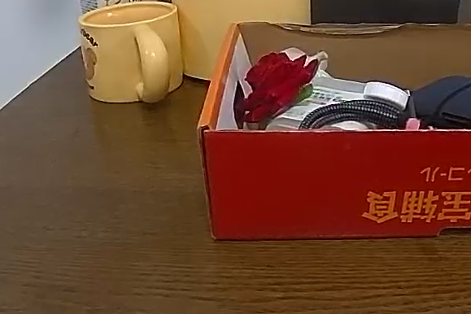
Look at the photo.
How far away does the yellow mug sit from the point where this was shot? ~53.0 cm
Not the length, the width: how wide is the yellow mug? ~9.3 cm
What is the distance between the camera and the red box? ~32.8 cm
